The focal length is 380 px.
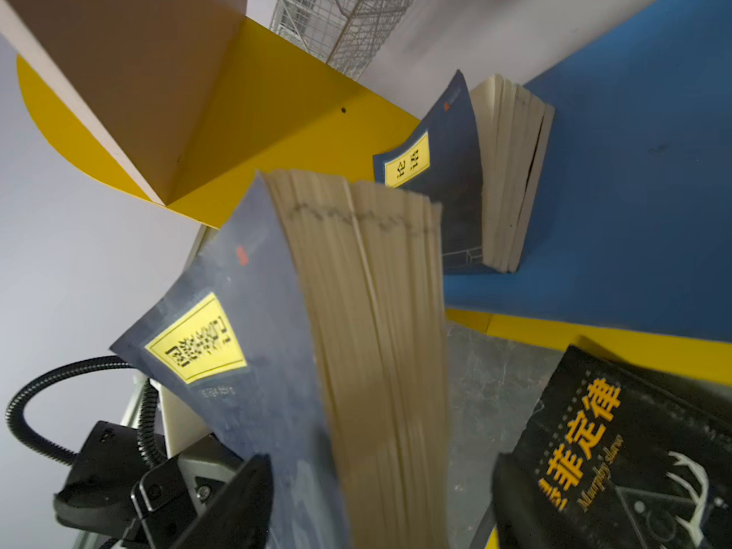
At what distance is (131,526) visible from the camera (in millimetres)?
293

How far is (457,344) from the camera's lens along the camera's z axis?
547 millimetres

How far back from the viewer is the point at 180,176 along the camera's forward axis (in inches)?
14.19

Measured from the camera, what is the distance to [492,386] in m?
0.459

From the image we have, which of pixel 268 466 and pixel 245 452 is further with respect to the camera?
pixel 245 452

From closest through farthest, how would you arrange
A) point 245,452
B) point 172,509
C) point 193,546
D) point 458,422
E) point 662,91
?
point 193,546 < point 245,452 < point 662,91 < point 172,509 < point 458,422

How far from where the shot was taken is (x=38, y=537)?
2.096 feet

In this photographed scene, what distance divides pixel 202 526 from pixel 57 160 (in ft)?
2.497

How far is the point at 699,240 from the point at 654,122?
3.03 inches

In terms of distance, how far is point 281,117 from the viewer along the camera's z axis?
0.396 meters

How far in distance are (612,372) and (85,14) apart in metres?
0.377

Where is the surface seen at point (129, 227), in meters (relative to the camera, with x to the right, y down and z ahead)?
(-0.405, -0.077, 0.668)

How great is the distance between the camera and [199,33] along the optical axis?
25.8 centimetres

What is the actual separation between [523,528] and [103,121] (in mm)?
203

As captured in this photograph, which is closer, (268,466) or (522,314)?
(268,466)

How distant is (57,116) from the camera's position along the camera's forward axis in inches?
12.69

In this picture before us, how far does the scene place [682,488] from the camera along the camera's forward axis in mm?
241

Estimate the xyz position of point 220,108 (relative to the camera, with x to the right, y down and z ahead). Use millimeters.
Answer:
(-143, -154, 375)

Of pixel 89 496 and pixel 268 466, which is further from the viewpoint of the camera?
pixel 89 496

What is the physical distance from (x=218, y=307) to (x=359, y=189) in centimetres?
5.8

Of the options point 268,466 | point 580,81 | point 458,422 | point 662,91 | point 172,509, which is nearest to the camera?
point 268,466

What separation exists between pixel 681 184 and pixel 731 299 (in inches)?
2.41

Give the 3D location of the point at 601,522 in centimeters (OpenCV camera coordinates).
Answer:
(16.9, 16.6, 27.3)
